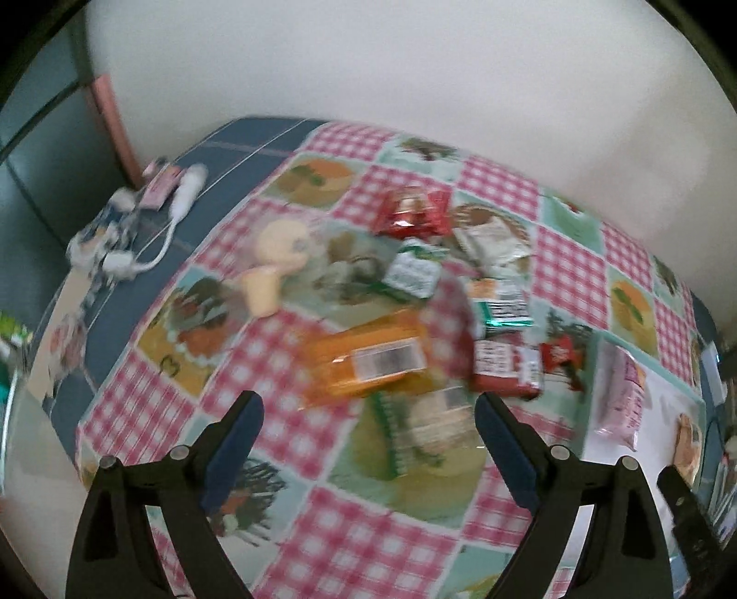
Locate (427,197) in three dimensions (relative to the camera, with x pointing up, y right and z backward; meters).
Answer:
(0.126, 0.064, -0.278)

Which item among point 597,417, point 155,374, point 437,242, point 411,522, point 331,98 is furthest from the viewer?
point 331,98

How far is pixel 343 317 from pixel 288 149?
0.34 metres

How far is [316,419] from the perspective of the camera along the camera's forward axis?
210mm

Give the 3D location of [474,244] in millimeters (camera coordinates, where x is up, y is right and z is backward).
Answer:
(76, 113, -277)

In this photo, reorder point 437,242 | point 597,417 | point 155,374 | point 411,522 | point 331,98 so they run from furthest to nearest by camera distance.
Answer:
1. point 331,98
2. point 437,242
3. point 155,374
4. point 597,417
5. point 411,522

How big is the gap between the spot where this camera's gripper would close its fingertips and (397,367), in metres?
0.07

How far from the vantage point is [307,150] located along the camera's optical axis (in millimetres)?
387

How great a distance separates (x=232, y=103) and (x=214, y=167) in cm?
29.5

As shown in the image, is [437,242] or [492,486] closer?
[492,486]

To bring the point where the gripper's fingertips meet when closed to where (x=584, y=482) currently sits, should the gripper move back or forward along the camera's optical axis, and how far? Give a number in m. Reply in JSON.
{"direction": "back", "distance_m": 0.080}

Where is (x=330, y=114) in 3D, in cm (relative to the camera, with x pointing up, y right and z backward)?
(39.6, -7.2, -45.1)

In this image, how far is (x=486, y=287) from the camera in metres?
0.24

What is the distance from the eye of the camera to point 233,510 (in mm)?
167

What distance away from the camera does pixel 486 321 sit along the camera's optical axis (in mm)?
223

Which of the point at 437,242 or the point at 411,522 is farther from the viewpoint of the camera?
the point at 437,242

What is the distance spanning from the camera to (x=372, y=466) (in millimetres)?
192

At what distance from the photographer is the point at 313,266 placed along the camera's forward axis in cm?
28.1

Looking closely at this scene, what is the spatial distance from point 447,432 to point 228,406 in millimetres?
178

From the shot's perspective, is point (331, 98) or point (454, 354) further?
point (331, 98)

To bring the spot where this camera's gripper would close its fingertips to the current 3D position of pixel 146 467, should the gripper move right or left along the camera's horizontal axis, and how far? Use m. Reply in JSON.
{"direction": "left", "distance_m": 0.065}

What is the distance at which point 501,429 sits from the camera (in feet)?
0.28

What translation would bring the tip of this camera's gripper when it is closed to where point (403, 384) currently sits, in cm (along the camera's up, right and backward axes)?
(-1.7, 2.8, -8.1)

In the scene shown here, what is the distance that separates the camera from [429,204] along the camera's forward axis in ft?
0.90

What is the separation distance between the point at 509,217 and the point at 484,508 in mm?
329

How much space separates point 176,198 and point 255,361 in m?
0.28

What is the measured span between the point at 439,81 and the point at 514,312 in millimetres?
378
